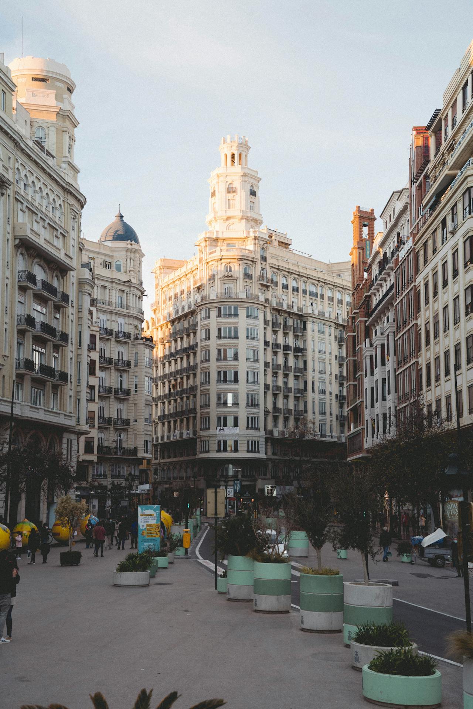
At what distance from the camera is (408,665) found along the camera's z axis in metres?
9.45

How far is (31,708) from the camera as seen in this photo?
5.74 metres

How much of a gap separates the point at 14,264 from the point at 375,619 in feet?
132

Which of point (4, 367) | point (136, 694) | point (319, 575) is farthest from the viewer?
point (4, 367)

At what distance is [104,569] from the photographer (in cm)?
2892

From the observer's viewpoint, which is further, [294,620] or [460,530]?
[294,620]

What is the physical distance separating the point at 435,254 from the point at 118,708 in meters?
42.7

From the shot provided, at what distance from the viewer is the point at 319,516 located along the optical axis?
1783 cm

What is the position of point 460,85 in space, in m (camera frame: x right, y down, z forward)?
(12.73, -15.31, 44.78)

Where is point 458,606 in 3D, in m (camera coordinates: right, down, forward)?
(5.67, 6.43, 20.12)

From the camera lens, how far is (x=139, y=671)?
36.4 feet

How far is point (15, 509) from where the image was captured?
4675cm

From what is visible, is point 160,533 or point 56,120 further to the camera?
point 56,120

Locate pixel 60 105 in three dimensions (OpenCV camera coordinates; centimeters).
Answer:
(-1306, -1846, 5847)

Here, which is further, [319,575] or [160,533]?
[160,533]

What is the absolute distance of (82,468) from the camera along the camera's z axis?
74.4 meters

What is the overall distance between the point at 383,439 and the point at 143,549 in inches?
958

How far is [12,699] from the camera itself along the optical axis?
9.66m

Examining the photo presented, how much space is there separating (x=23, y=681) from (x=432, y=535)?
25.5 m

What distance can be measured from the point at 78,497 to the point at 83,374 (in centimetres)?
1144

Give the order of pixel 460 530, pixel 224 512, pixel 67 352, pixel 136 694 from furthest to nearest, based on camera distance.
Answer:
pixel 67 352, pixel 224 512, pixel 460 530, pixel 136 694

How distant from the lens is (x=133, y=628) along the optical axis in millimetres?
14891

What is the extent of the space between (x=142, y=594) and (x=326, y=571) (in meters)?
7.47
